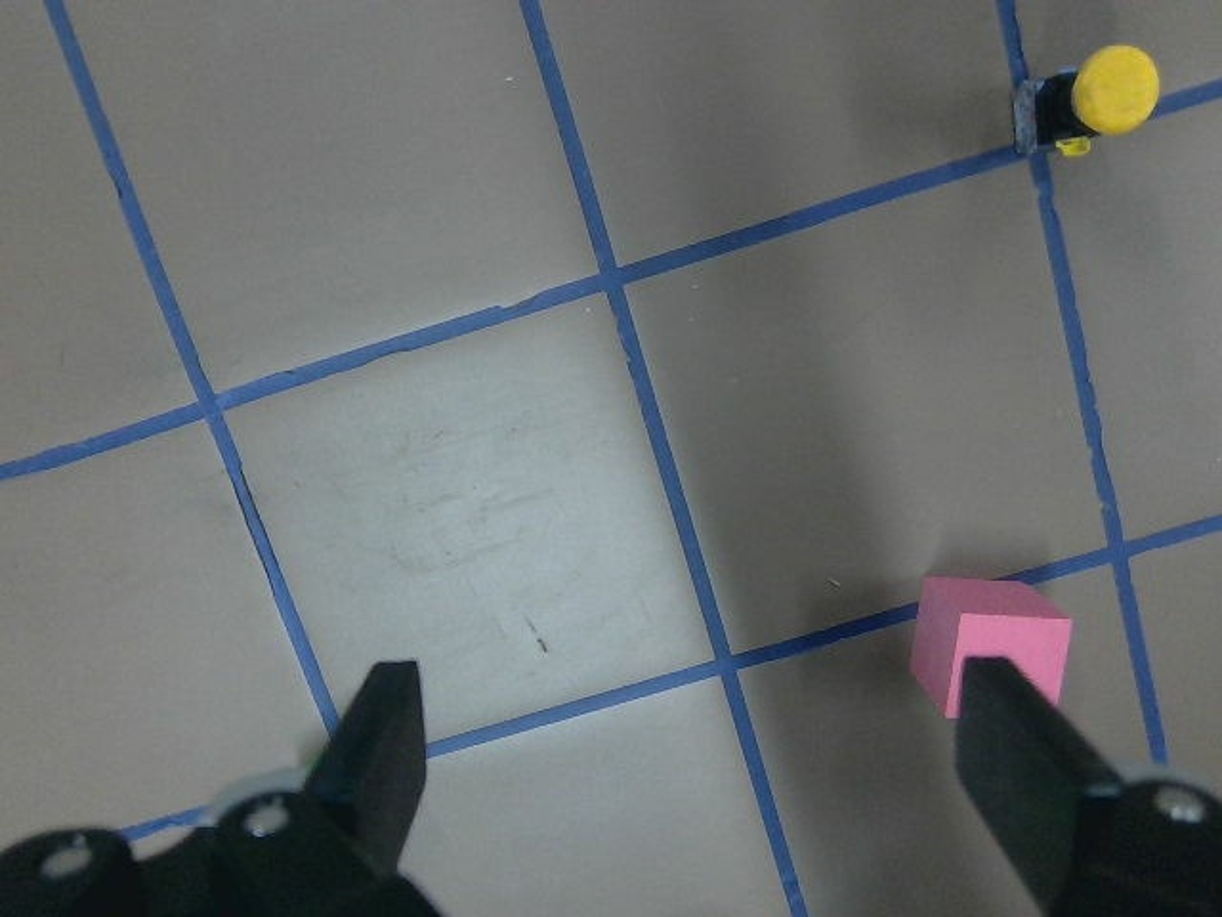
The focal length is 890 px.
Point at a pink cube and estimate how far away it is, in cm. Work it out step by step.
Pixel: (969, 616)
Edges: (916, 645), (1066, 654)
Span in the image = √((1066 - 916)² + (654 - 645)²) = 150 px
Actual span ≈ 7.9 cm
Depth = focal length · actual span / span in the image = 890 · 7.9 / 150 = 46.9 cm
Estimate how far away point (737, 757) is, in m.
0.55
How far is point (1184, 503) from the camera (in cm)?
51.7
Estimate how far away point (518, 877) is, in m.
0.56
